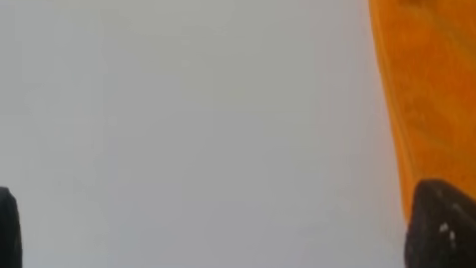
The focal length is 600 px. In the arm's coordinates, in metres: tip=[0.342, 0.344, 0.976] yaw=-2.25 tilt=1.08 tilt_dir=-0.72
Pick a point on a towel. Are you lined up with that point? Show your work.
Towel: pixel (437, 36)
Where the gripper would land, going straight down: below the image
Offset right in the image ≈ 0.201 m
Offset up in the image ≈ 0.240 m
Image right, in the arm's axes = (cos(yaw), sin(yaw)) = (cos(-2.25), sin(-2.25)) = (-0.628, -0.778)
Image up, in the arm's axes = (-sin(yaw), cos(yaw)) = (0.778, -0.628)
Move = offset right × image right + offset up × image up = 0.201 × (-0.628, -0.778) + 0.240 × (0.778, -0.628) = (0.060, -0.307) m
New position = tip + move = (0.342, 0.344) + (0.060, -0.307) = (0.402, 0.037) m
Distance to move = √(0.060² + (-0.307)²) = 0.313 m
Lined up (within 0.02 m)? 0.313 ≥ 0.02, so no
